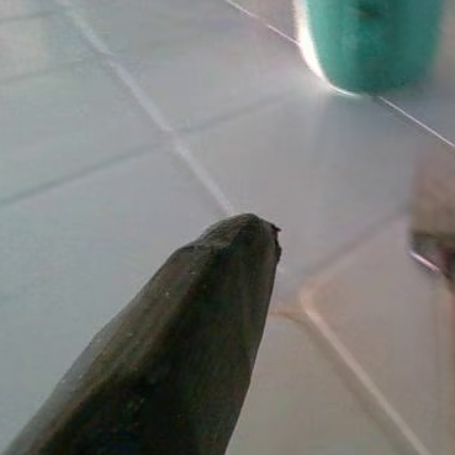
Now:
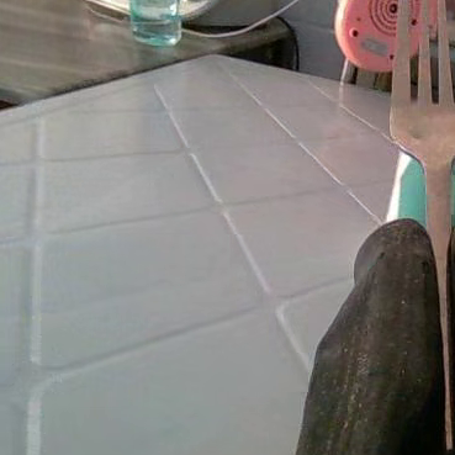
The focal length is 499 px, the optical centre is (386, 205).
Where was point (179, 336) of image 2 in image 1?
[54, 186]
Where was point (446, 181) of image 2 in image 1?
moved
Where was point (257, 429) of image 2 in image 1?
[152, 262]
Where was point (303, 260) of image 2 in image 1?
[210, 94]
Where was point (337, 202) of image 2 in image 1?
[251, 35]
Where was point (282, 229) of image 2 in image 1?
[185, 69]
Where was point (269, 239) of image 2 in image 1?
[168, 80]
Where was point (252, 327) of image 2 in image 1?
[146, 166]
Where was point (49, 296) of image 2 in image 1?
out of view
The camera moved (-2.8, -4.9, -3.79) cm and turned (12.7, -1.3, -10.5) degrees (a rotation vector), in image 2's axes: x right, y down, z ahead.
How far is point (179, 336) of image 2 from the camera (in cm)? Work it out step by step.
Same point in image 1: (54, 186)
Lens distortion: small
Corrected for the turn = (54, 186) rotated by (-12.7, 1.3, 10.5) degrees = (68, 237)
Shift in x = 68 - 179 = -111 px
Pixels from centre = 68 - 386 = -318 px
Depth = (focal length * move right - pixels from centre * move ahead) / shift = (499 * (-2.8) - (-318) * (-3.79)) / (-111) = (-1397.2 - 1205.22) / (-111) = -2602.42 / (-111) = 23.4 cm
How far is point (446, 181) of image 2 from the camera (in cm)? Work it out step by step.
Same point in image 1: it moved, so can't triangulate
Depth: about 11.4 cm
